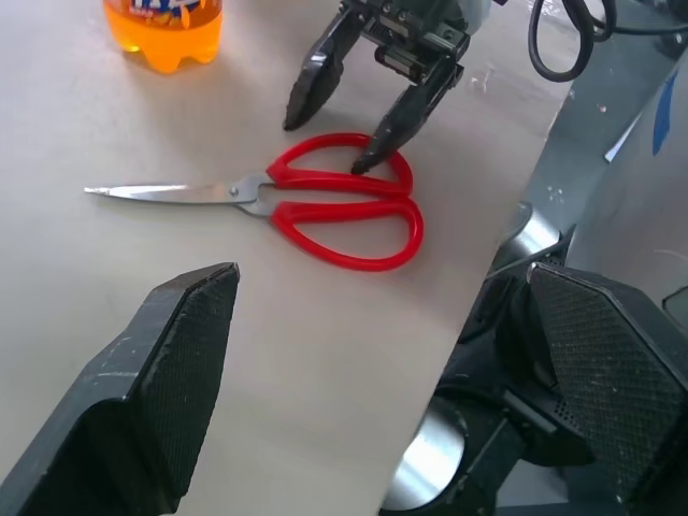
Depth estimate for the point at x=599, y=448, please. In cm, please. Round it. Answer: roughly 7 cm
Depth estimate for the scissors near x=321, y=199, please. In cm, please. Round it. Answer: roughly 23 cm
Depth estimate for the point at x=191, y=433, please. In cm, please. Round it. Answer: roughly 7 cm
Depth estimate for the point at x=73, y=314, please. In cm, please. Round it. Answer: roughly 17 cm
